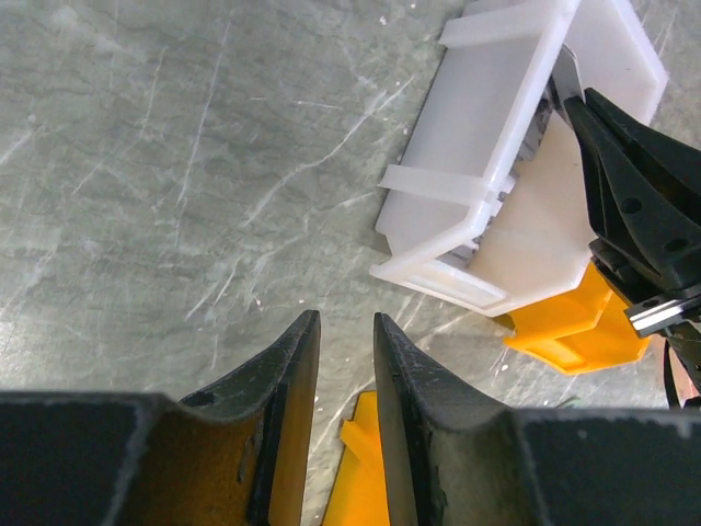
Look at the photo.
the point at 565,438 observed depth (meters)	0.031
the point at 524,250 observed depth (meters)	0.293
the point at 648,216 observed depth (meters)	0.184
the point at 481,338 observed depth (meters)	0.364
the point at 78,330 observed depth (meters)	0.190
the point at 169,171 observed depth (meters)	0.192
